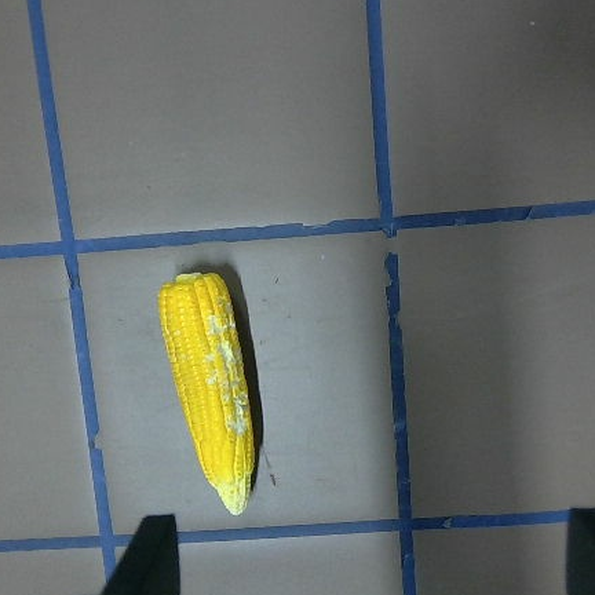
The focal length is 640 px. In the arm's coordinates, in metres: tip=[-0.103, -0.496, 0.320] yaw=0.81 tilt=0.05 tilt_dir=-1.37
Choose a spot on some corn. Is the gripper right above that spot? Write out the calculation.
Corn: at (199, 329)
Spot straight below the gripper: (347, 310)
Gap right in the picture ≈ -0.103 m
Gap up in the picture ≈ -0.005 m
Picture right, in the arm's axes = (cos(yaw), sin(yaw)) = (cos(0.81), sin(0.81)) = (0.689, 0.724)
Picture up, in the arm's axes = (-sin(yaw), cos(yaw)) = (-0.724, 0.689)
Move = gap right * picture right + gap up * picture up = -0.103 * (0.689, 0.724) + (-0.005) * (-0.724, 0.689) = (-0.067, -0.078) m
New position = tip + move = (-0.103, -0.496) + (-0.067, -0.078) = (-0.170, -0.574) m
Length of the move = sqrt((-0.067)^2 + (-0.078)^2) = 0.103 m
Lined up (within 0.02 m)? 0.103 >= 0.02, so no
